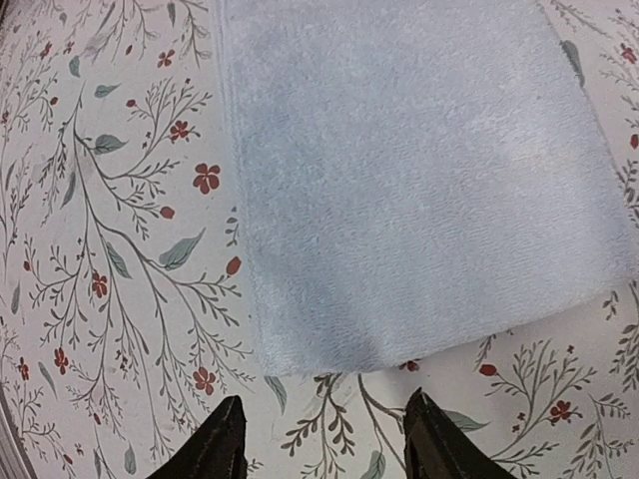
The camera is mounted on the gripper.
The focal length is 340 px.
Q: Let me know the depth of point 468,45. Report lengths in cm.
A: 13.5
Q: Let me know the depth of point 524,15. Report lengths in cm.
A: 13.0
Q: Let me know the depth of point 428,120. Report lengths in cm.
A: 13.6
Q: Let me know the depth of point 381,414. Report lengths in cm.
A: 14.1
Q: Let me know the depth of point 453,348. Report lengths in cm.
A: 13.8
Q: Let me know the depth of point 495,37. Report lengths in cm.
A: 13.2
